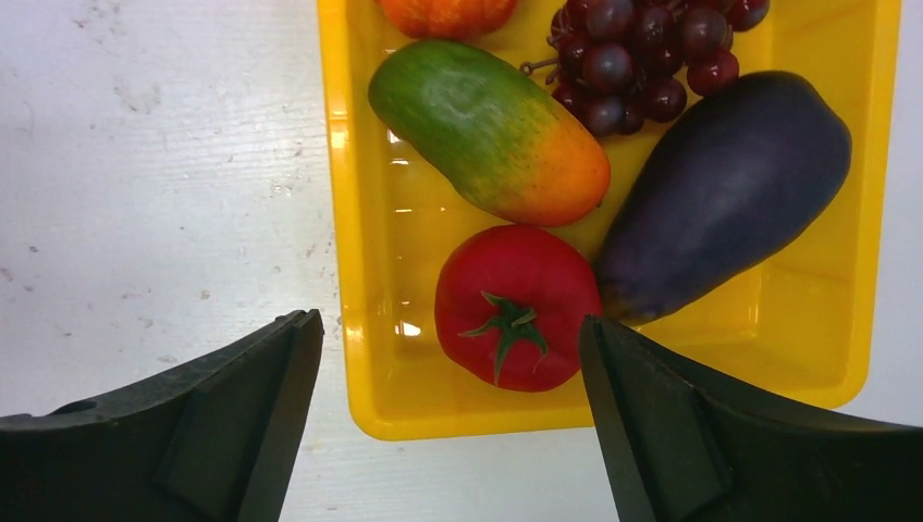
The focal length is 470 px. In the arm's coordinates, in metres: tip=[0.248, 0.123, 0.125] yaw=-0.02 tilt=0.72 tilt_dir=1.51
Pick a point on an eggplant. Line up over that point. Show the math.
Eggplant: pixel (741, 176)
Spot straight below the gripper: (445, 276)
Gap right in the picture ~ 0.125 m
Gap up in the picture ~ 0.047 m
Picture right, in the arm's axes = (cos(yaw), sin(yaw)) = (cos(-0.02), sin(-0.02)) = (1.000, -0.020)
Picture up, in the arm's axes = (-sin(yaw), cos(yaw)) = (0.020, 1.000)
Move = gap right * picture right + gap up * picture up = 0.125 * (1.000, -0.020) + 0.047 * (0.020, 1.000) = (0.126, 0.044) m
Goal = tip + move = (0.248, 0.123) + (0.126, 0.044) = (0.374, 0.167) m
Distance to move = sqrt(0.126**2 + 0.044**2) = 0.133 m
Lined up to begin with (within 0.02 m)? 0.133 >= 0.02, so no
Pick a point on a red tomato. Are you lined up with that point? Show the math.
Red tomato: pixel (517, 294)
Spot straight below the gripper: (445, 276)
Gap right in the picture ~ 0.031 m
Gap up in the picture ~ -0.005 m
Picture right, in the arm's axes = (cos(yaw), sin(yaw)) = (cos(-0.02), sin(-0.02)) = (1.000, -0.020)
Picture up, in the arm's axes = (-sin(yaw), cos(yaw)) = (0.020, 1.000)
Move = gap right * picture right + gap up * picture up = 0.031 * (1.000, -0.020) + (-0.005) * (0.020, 1.000) = (0.031, -0.006) m
Goal = tip + move = (0.248, 0.123) + (0.031, -0.006) = (0.279, 0.117) m
Distance to move = sqrt(0.031**2 + (-0.006)**2) = 0.032 m
Lined up (within 0.02 m)? 0.032 >= 0.02, so no
